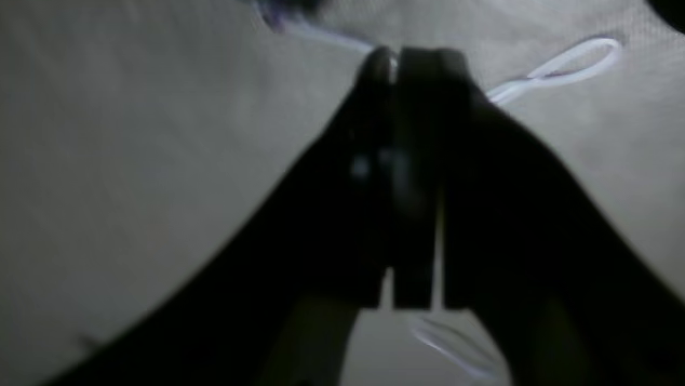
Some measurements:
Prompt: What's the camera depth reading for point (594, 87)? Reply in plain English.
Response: The estimated depth of point (594, 87) from the camera is 254 millimetres.

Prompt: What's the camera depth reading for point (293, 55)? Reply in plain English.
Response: The estimated depth of point (293, 55) from the camera is 280 millimetres.

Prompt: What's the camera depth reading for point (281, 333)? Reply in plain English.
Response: The estimated depth of point (281, 333) from the camera is 65 millimetres.

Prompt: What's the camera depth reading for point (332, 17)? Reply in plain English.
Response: The estimated depth of point (332, 17) from the camera is 262 millimetres.

